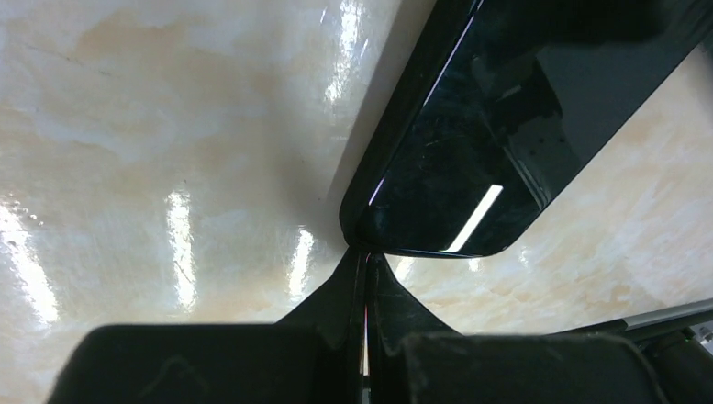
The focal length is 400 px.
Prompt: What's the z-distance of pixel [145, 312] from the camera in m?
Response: Approx. 0.136 m.

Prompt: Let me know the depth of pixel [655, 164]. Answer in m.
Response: Approx. 0.180 m.

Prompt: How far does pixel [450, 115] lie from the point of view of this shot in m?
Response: Approx. 0.109 m.

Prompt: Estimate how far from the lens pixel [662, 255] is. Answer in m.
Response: Approx. 0.257 m.

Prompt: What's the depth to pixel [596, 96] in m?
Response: Approx. 0.119 m.

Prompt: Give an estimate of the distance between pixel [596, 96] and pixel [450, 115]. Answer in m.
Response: Approx. 0.049 m.

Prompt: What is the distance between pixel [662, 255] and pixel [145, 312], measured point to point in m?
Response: Approx. 0.302 m.

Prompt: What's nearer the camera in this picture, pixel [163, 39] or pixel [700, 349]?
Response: Pixel [163, 39].

